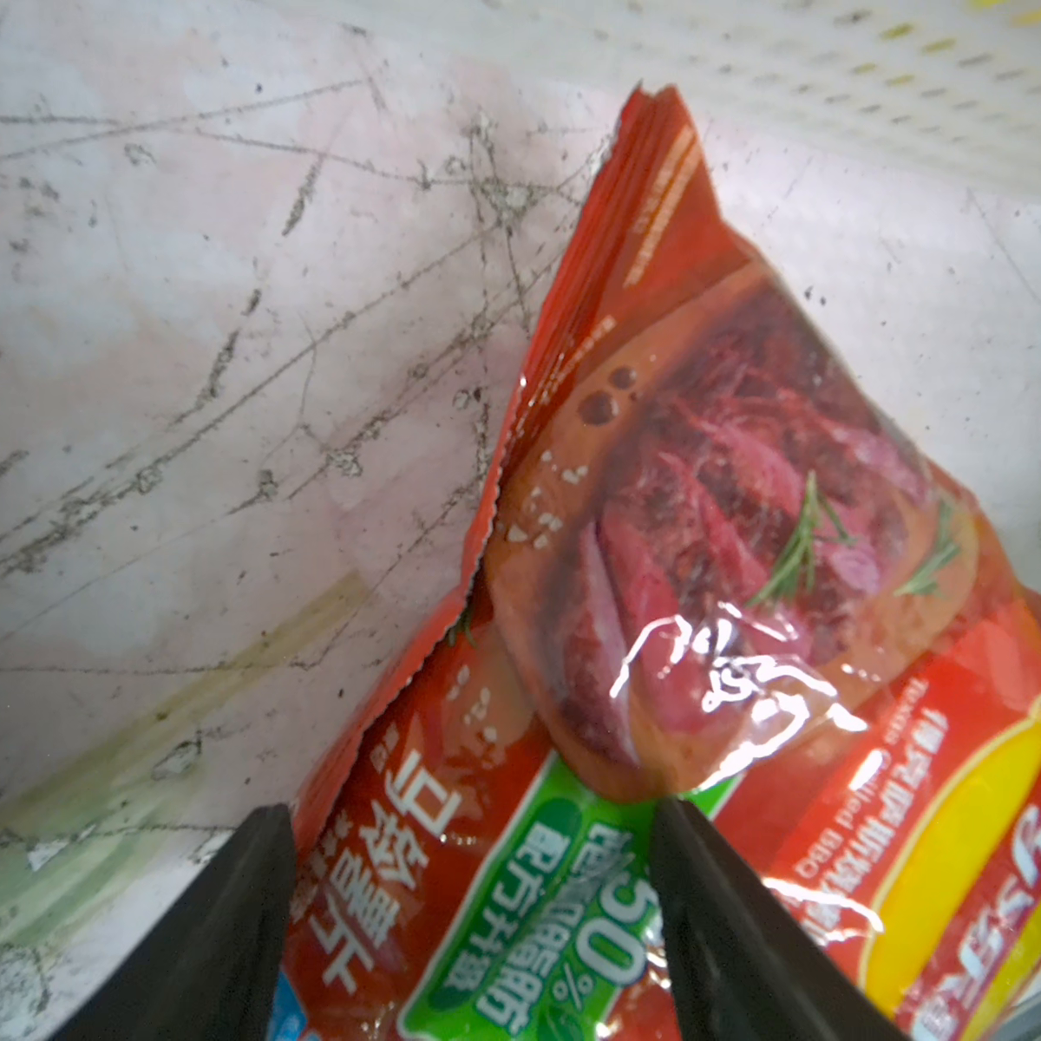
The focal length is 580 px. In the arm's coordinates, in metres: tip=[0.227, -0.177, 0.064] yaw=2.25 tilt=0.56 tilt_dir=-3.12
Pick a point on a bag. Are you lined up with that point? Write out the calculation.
Bag: at (752, 626)
Going straight down, the gripper lands at: (475, 839)
Offset right in the picture ≈ 0.041 m
Offset up in the picture ≈ 0.033 m
Picture right, in the arm's axes = (cos(yaw), sin(yaw)) = (cos(2.25), sin(2.25)) = (-0.628, 0.778)
Picture up, in the arm's axes = (-sin(yaw), cos(yaw)) = (-0.778, -0.628)
Move = offset right × picture right + offset up × picture up = 0.041 × (-0.628, 0.778) + 0.033 × (-0.778, -0.628) = (-0.051, 0.011) m
Goal = tip + move = (0.227, -0.177) + (-0.051, 0.011) = (0.176, -0.166) m
Distance to move = √((-0.051)² + 0.011²) = 0.052 m
Lined up (within 0.02 m)? 0.052 ≥ 0.02, so no
